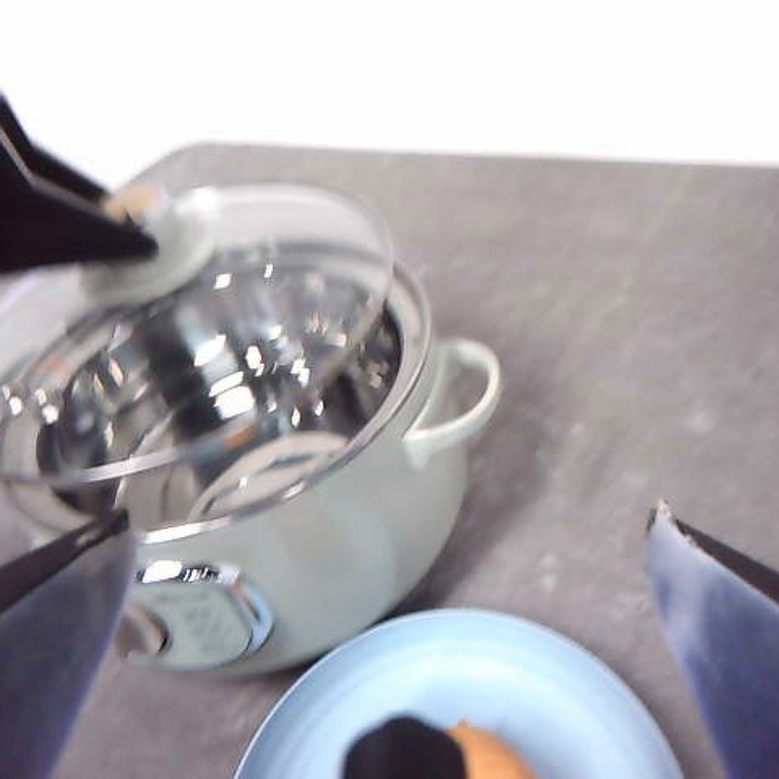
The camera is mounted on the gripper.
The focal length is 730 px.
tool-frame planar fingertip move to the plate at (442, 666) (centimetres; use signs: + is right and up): [2.6, -19.5]
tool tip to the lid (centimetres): 36.6
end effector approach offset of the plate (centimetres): 18.1
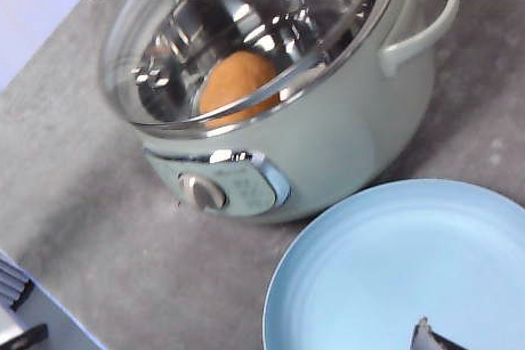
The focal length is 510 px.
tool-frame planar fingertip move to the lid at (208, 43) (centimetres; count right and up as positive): [-2.3, 6.8]
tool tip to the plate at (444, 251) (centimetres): 27.6
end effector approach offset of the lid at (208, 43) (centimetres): 39.7
